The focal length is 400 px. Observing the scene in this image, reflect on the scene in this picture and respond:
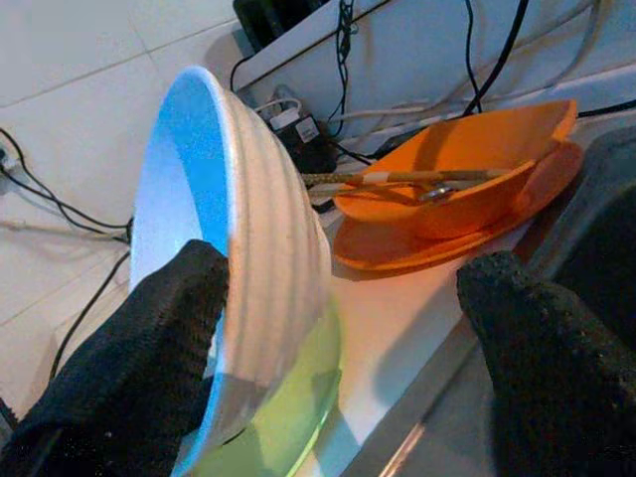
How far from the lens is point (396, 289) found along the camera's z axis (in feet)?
0.971

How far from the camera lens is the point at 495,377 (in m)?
0.084

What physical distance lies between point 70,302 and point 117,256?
0.341ft

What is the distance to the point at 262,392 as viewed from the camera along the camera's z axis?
0.385ft

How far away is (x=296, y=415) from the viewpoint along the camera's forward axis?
23.1 centimetres

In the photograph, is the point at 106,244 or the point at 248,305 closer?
the point at 248,305

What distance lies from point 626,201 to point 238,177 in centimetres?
29.9

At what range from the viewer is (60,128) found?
64.0 centimetres

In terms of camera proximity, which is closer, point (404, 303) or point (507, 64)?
point (404, 303)

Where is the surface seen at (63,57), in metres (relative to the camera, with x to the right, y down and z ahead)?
(-0.412, -0.284, 0.639)

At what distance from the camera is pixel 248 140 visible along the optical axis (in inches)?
4.57

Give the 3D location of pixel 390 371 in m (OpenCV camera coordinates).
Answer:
(0.042, 0.080, 0.228)

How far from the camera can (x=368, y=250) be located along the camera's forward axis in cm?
35.3

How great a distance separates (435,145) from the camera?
0.403 m

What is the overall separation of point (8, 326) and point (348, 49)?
664 mm

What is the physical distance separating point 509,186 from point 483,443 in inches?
6.22

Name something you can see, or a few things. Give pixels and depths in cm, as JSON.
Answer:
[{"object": "orange plate", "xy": [468, 193], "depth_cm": 25.2}]

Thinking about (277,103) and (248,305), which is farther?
(277,103)
